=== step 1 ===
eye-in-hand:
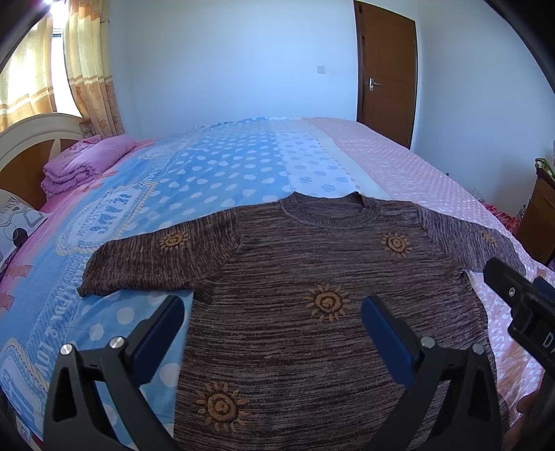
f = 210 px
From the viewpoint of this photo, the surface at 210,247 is 33 cm away.
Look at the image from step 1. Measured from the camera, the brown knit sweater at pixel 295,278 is 26 cm away.
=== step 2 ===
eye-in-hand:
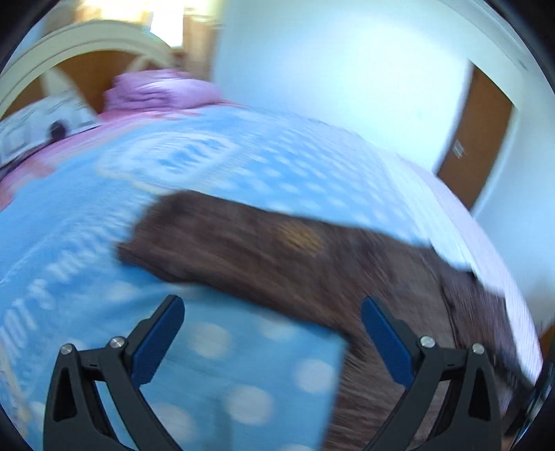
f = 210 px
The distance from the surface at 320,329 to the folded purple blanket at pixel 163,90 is 102 cm.
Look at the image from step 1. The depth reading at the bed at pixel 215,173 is 56 cm.
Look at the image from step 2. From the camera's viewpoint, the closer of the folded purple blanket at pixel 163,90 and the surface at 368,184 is the surface at 368,184.
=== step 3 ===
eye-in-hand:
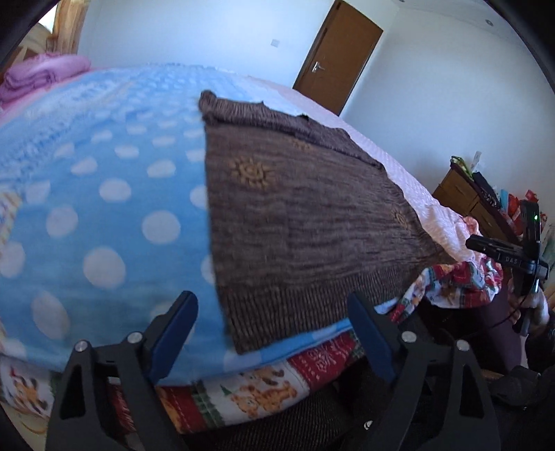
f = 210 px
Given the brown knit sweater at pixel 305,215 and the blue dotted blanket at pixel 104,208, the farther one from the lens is the brown knit sweater.
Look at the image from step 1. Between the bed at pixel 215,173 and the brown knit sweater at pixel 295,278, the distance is 42 cm.
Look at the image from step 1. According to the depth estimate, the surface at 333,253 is 30 cm from the camera.
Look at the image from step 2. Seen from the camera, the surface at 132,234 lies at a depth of 17 cm.
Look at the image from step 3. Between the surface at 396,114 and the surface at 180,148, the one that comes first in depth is the surface at 180,148.
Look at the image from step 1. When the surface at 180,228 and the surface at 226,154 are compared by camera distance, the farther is the surface at 226,154.
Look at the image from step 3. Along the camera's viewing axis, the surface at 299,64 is 193 cm out.
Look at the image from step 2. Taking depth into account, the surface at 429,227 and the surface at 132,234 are 53 cm apart.
